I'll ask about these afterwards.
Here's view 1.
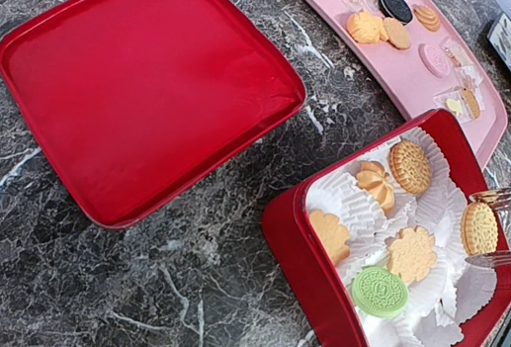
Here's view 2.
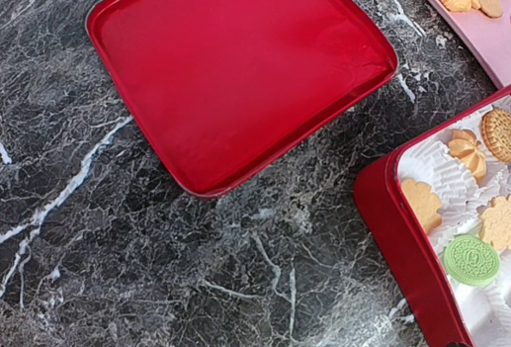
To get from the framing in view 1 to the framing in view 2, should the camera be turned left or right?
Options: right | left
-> left
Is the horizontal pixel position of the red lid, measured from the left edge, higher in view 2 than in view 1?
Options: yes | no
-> yes
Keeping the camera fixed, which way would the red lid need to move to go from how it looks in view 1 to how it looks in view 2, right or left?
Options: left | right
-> right
